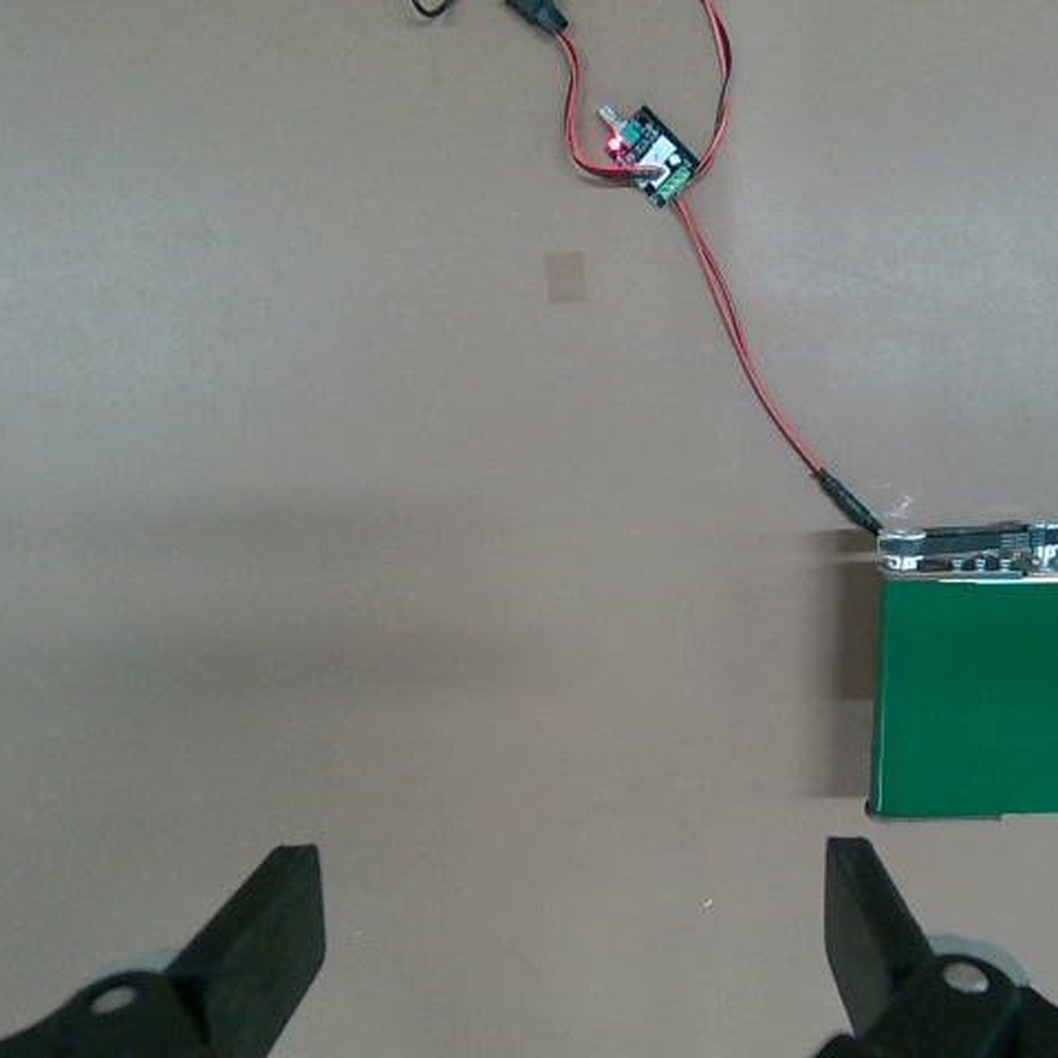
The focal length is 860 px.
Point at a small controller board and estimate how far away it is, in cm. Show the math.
Location: (642, 142)
Opposite edges: (610, 108), (681, 189)
Apparent span = √((681 − 610)² + (189 − 108)²) = 108 px
Actual span ≈ 6.4 cm
Depth = focal length × actual span / apparent span = 860 × 6.4 / 108 = 51.0 cm
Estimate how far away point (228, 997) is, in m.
0.116
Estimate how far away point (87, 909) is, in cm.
59.2
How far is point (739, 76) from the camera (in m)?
0.506
